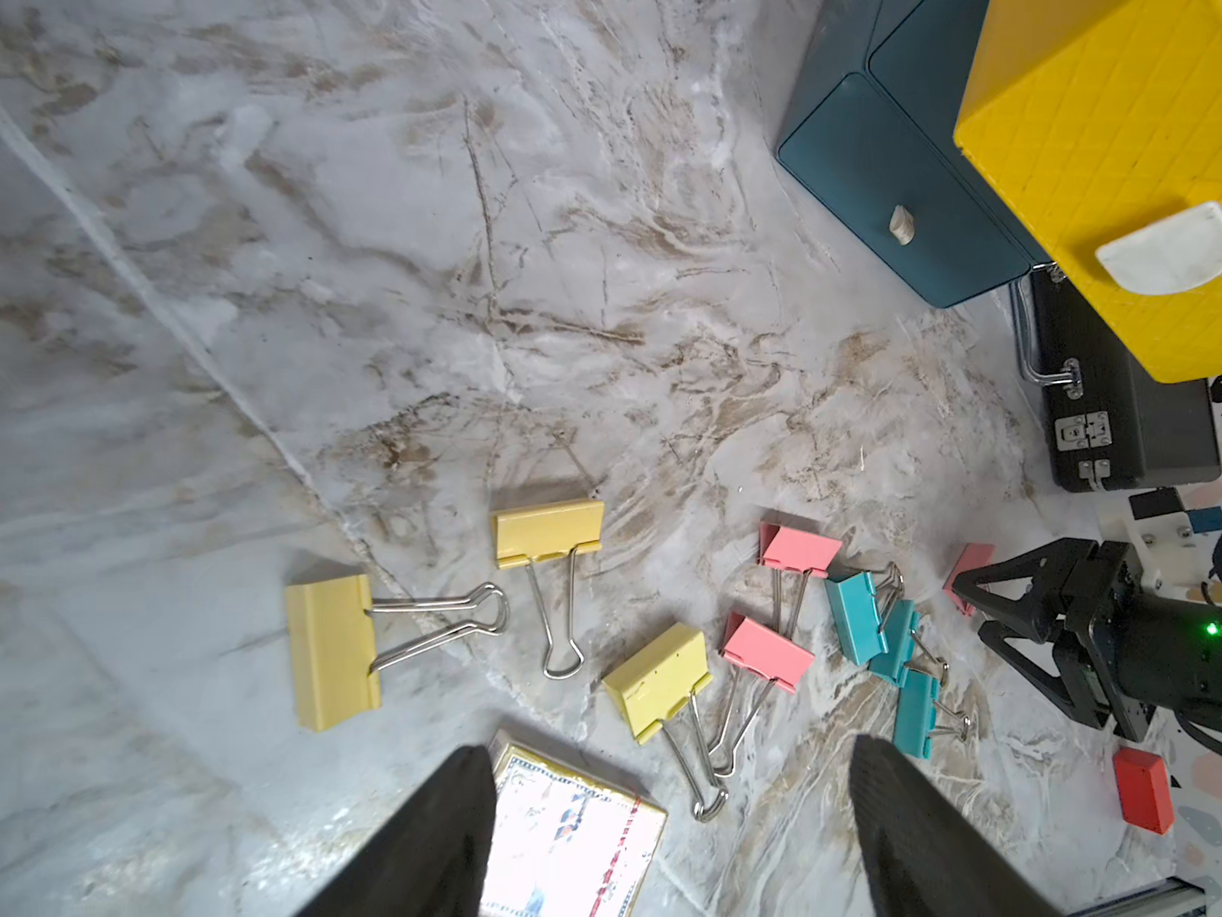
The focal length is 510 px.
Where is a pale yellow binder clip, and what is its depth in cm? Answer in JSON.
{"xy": [557, 529], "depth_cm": 24.2}
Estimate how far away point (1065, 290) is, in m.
0.470
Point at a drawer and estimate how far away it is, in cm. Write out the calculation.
Pixel: (858, 154)
Opposite edges: (813, 110), (996, 286)
Size in the image = √((996 - 813)² + (286 - 110)²) = 254 px
Real size ≈ 18.0 cm
Depth = focal length × real size / size in the image = 510 × 18.0 / 254 = 36.1 cm
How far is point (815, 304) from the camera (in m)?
0.355
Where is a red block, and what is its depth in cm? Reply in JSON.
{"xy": [1143, 785], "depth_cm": 47.2}
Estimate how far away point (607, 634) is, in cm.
26.1
